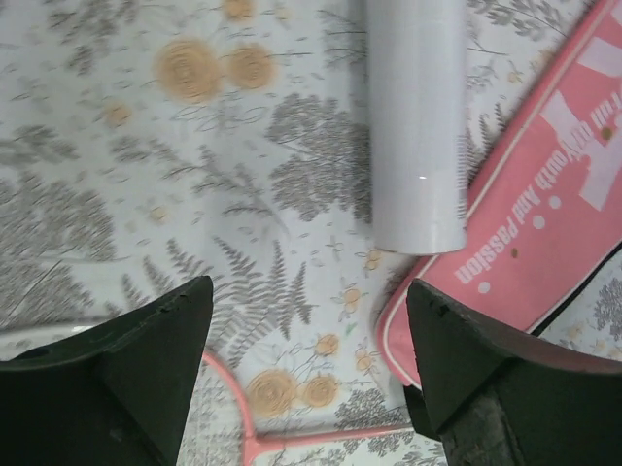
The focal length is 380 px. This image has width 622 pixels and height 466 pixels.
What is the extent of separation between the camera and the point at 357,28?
0.274m

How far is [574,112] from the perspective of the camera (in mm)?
328

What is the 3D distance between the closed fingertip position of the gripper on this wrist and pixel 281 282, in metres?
0.135

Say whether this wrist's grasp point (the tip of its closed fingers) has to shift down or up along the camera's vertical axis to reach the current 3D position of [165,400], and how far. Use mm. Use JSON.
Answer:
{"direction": "down", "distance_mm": 25}

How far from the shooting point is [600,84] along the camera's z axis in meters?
0.329

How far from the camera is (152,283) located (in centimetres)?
25.3

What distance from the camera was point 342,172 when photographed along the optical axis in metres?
0.285

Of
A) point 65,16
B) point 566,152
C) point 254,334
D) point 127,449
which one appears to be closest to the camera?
point 127,449

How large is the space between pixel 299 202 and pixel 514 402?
0.724ft

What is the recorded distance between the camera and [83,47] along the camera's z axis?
8.76 inches

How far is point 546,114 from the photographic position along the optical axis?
319mm

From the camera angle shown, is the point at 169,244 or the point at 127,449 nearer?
the point at 127,449

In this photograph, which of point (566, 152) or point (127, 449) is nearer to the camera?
point (127, 449)

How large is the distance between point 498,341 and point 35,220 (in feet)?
0.838

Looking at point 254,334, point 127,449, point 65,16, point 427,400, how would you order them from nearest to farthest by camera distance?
point 127,449 < point 427,400 < point 65,16 < point 254,334

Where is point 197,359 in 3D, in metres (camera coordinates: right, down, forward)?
(-0.039, 0.042, 0.130)

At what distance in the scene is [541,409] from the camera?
6.2 cm

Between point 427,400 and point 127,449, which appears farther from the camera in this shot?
point 427,400

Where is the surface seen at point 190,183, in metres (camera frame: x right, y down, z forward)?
(-0.082, -0.035, 0.252)

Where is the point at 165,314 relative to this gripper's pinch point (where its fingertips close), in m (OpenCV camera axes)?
(-0.037, 0.002, -0.048)

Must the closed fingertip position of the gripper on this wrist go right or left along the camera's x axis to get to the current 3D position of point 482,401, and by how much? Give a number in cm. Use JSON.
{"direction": "right", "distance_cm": 3.9}

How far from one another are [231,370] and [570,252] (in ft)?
0.983

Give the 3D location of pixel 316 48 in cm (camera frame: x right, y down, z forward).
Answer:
(0.3, -13.3, 26.6)

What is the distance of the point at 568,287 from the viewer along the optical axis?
32.6cm

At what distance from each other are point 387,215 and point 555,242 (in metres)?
0.173

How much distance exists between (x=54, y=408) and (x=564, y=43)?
0.432 meters

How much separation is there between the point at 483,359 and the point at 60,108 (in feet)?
0.841
